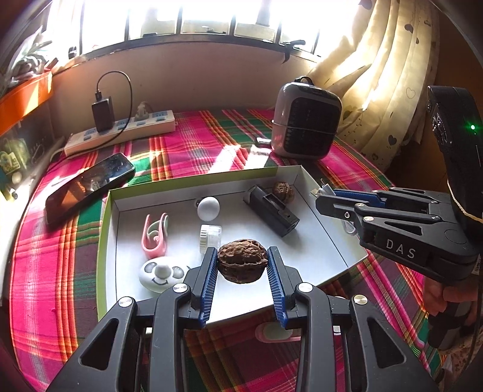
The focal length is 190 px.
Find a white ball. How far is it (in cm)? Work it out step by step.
Location: (208, 207)
Edge pixels: (197, 209), (219, 209)
Apparent size = 219 - 197 = 22 px
Actual size ≈ 2.3 cm
Distance = focal length · actual size / apparent size = 190 · 2.3 / 22 = 19.9 cm
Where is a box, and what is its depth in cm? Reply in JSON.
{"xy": [319, 248], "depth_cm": 19.2}
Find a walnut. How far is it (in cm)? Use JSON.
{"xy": [242, 259], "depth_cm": 10.6}
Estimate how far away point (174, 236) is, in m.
0.179
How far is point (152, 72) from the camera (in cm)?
34.4
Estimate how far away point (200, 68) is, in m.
0.379
